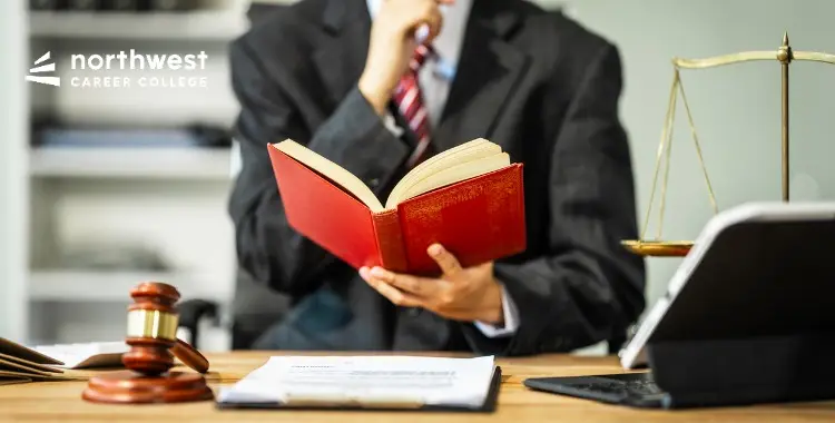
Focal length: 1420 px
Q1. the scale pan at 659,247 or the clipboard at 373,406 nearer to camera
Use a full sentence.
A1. The scale pan at 659,247 and the clipboard at 373,406 differ in depth, and the closer of them is the clipboard.

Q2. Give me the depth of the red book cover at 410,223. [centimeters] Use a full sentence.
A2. From the viewpoint of this photo, the red book cover at 410,223 is 161.7 cm away.

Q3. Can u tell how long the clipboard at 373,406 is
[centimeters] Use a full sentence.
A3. End to end, the clipboard at 373,406 spans about 26.0 cm.

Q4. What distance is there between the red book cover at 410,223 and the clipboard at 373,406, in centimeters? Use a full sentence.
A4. The distance of the red book cover at 410,223 from the clipboard at 373,406 is about 35.2 cm.

